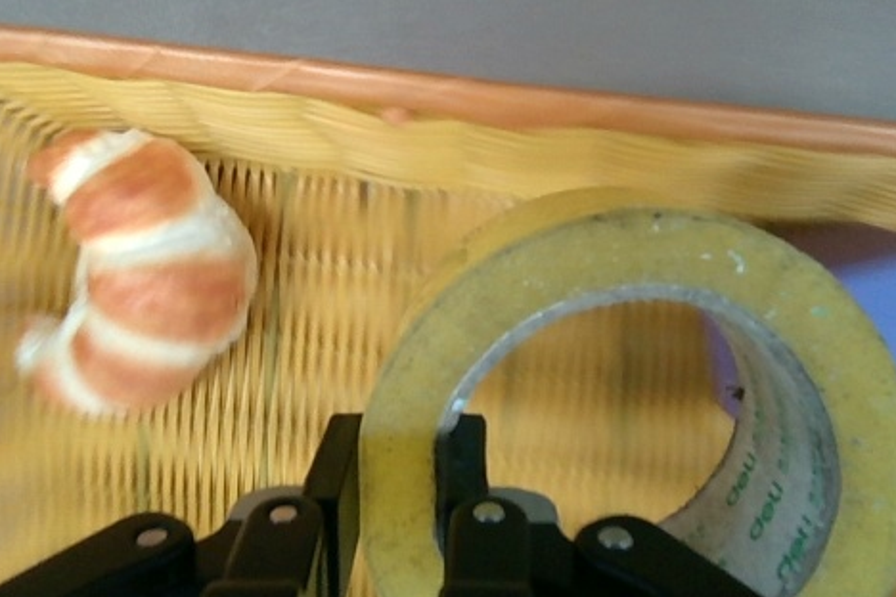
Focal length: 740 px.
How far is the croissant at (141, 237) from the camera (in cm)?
24.8
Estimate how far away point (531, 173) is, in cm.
25.2
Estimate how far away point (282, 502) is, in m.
0.121
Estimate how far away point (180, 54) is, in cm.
21.5
